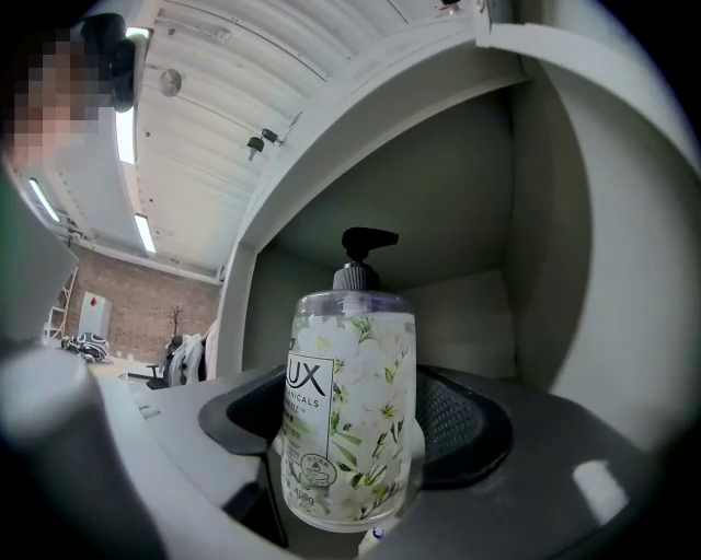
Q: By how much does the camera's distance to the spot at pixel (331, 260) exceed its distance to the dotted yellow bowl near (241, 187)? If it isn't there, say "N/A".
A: N/A
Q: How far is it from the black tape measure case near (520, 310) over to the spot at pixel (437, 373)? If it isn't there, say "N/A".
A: N/A
Q: Point to a soap bottle. If it isn't there, say "N/A".
A: (348, 417)
